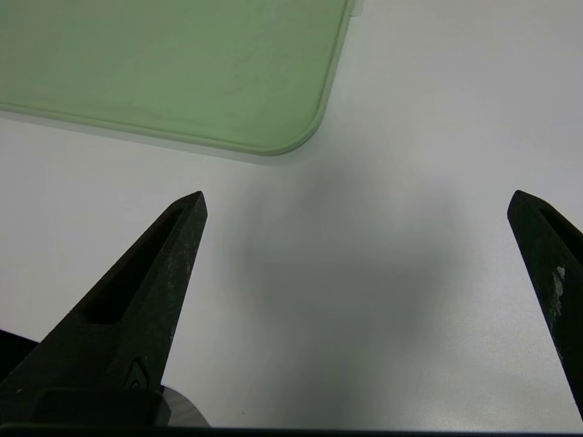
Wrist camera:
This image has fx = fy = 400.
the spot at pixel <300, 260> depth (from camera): 225 millimeters
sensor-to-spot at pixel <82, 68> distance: 298 millimeters
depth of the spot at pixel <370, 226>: 220 millimeters
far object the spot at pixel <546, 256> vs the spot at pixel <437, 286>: the spot at pixel <437, 286>
